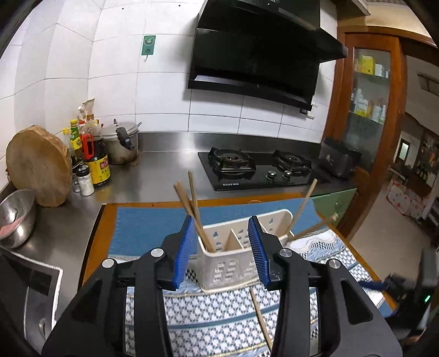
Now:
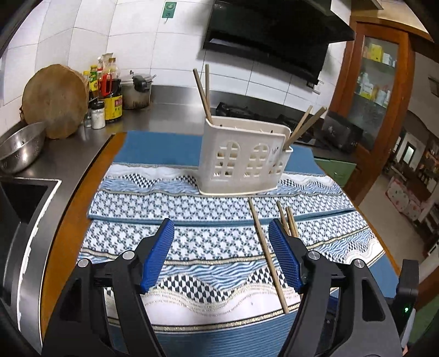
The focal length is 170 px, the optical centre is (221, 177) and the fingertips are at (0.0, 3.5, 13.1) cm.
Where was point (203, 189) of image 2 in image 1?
[204, 286]
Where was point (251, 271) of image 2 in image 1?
[254, 356]
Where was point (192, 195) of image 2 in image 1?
[195, 294]
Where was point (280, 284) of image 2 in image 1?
out of view
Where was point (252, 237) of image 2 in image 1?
[255, 328]
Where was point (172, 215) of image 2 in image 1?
[179, 319]
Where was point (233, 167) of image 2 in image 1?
[232, 273]
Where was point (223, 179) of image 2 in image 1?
[224, 281]
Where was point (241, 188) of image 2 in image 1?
[241, 281]
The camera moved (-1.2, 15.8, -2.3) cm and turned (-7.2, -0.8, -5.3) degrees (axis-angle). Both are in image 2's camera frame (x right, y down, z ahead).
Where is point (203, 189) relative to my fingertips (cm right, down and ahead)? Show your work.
Match in image 1: (204, 286)
Lens distortion: too large to triangulate
Depth by eye ≈ 33.5 cm
Right of the camera ≈ -3.5 cm
Down from the camera ≈ 2.2 cm
Offset = (right, down, depth) − fingertips = (-3.5, 2.2, 33.5) − (0.0, 3.5, 13.1) = (-3.5, -1.3, 20.4) cm
Would the fingertips close on that exact spot? no
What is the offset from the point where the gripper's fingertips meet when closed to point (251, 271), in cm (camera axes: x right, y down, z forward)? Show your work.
Match in image 1: (254, 356)
Lens distortion: too large to triangulate
Depth by eye ≈ 22.5 cm
Right of the camera ≈ 4.5 cm
Down from the camera ≈ 14.1 cm
Offset = (right, down, depth) − fingertips = (4.5, 14.1, 22.5) − (0.0, 3.5, 13.1) = (4.5, 10.6, 9.4) cm
Would the fingertips close on that exact spot? no
